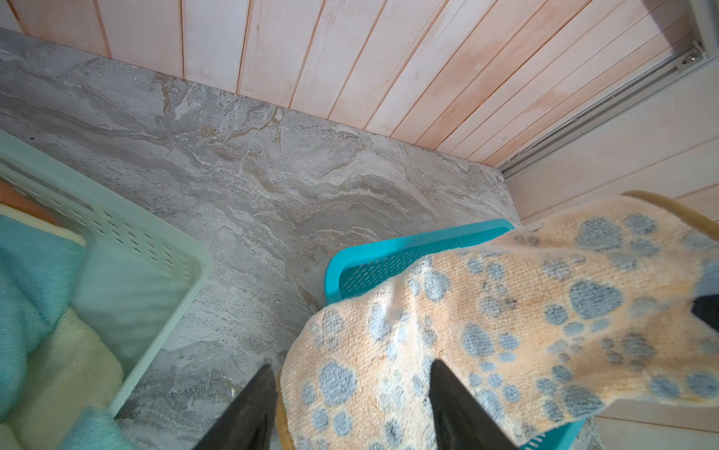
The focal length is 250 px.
(1) Work out how far the point at (293,297) is from the camera's viewpoint. Give it in mm. Return JSON.
Solution: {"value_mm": 300}
(2) Does the point at (231,154) sit beyond the 400 mm mark from the camera? Return JSON.
Solution: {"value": false}
(3) the point at (433,153) further from lens than the point at (64,245)
Return JSON.
Solution: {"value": true}
(4) Range to the point at (67,277) in mm? Return JSON.
Solution: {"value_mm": 199}
(5) Distance between the paw towel @ (506,332) and the point at (293,297) please
Give it in mm. Return JSON.
Solution: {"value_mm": 217}
